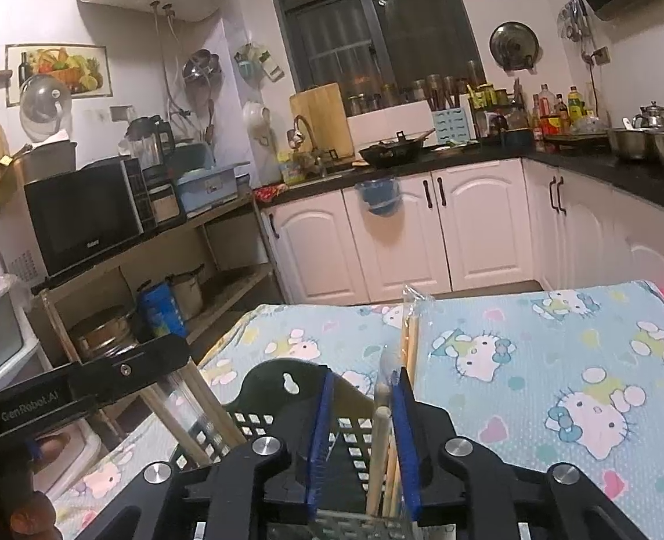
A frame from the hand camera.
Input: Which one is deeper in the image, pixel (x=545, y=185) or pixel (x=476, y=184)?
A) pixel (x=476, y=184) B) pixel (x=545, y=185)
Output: A) pixel (x=476, y=184)
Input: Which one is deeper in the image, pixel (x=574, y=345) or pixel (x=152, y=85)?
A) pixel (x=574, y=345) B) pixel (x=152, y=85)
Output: B) pixel (x=152, y=85)
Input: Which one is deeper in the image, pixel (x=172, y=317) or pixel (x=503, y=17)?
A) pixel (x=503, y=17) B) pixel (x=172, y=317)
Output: A) pixel (x=503, y=17)
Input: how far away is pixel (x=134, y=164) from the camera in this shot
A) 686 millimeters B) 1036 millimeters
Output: B) 1036 millimeters
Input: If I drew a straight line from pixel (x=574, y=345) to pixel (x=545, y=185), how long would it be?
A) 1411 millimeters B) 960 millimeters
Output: B) 960 millimeters
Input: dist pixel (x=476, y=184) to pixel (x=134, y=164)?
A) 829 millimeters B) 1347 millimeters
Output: B) 1347 millimeters
